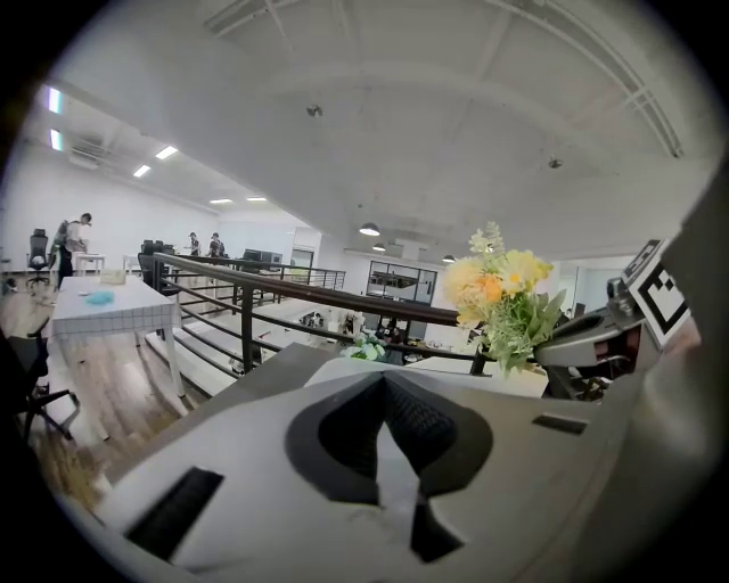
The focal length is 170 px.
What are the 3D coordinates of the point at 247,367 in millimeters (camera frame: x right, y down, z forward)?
(-840, 529, 934)

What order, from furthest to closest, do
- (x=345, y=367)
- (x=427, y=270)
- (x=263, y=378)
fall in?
1. (x=427, y=270)
2. (x=263, y=378)
3. (x=345, y=367)

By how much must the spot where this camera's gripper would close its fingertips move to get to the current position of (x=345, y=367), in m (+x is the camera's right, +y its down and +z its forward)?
(-0.053, 0.075, 0.150)

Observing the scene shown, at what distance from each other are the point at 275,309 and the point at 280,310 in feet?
0.346

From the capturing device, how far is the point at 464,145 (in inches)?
81.29

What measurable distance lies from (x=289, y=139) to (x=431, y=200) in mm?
3212

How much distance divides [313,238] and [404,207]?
8.610ft

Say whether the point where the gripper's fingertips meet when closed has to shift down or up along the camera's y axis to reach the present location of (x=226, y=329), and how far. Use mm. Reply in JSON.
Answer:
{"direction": "down", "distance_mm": 232}

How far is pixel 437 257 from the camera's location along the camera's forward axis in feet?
20.087

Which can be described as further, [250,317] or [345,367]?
[250,317]

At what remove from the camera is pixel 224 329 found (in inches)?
37.18

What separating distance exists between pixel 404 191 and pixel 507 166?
2161mm

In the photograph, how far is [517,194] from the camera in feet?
8.892

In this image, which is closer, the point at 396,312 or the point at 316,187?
the point at 396,312

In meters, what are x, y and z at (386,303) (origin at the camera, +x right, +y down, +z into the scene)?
(0.062, 0.075, 0.825)

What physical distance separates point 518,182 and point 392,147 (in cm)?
251.3

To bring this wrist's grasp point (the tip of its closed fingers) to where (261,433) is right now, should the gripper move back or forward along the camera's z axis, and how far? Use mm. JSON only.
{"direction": "back", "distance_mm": 63}

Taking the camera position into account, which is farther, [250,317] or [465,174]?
[465,174]

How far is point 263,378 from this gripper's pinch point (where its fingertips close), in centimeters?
53.3

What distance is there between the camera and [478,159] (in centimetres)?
227.0

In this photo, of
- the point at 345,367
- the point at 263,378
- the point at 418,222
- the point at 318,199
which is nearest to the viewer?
the point at 345,367

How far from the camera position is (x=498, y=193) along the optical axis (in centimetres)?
289.5

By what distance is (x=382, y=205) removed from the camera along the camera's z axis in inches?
167.14

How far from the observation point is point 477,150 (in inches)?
82.34

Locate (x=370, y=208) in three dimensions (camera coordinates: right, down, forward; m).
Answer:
(-0.086, -2.161, 4.438)

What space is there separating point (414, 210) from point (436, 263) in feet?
8.734

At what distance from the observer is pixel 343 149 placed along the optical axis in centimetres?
248.6
